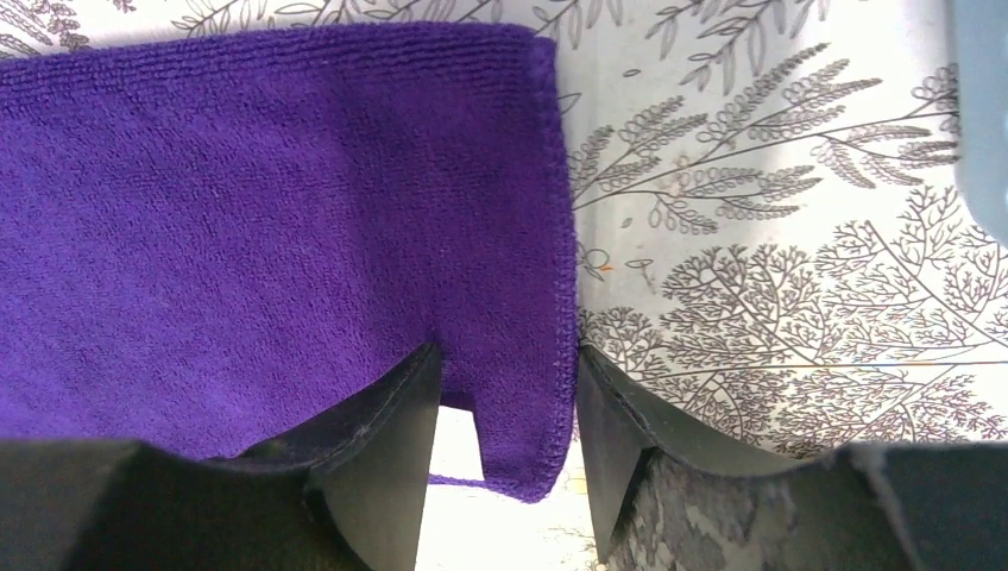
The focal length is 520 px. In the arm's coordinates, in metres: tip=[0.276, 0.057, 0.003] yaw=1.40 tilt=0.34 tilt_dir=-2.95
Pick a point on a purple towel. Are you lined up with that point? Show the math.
Purple towel: at (284, 207)
Spot straight below the gripper: (505, 351)
Error right in the picture ≈ -0.059 m
Error up in the picture ≈ 0.041 m
Picture right, in the arm's axes = (cos(yaw), sin(yaw)) = (cos(1.40), sin(1.40)) = (0.170, 0.985)
Picture up, in the arm's axes = (-sin(yaw), cos(yaw)) = (-0.985, 0.170)
Move = error right * picture right + error up * picture up = -0.059 * (0.170, 0.985) + 0.041 * (-0.985, 0.170) = (-0.050, -0.051) m
Goal = tip + move = (0.276, 0.057) + (-0.050, -0.051) = (0.226, 0.006) m
Length of the move = sqrt((-0.050)^2 + (-0.051)^2) = 0.071 m
Lined up (within 0.02 m)? 0.071 >= 0.02, so no
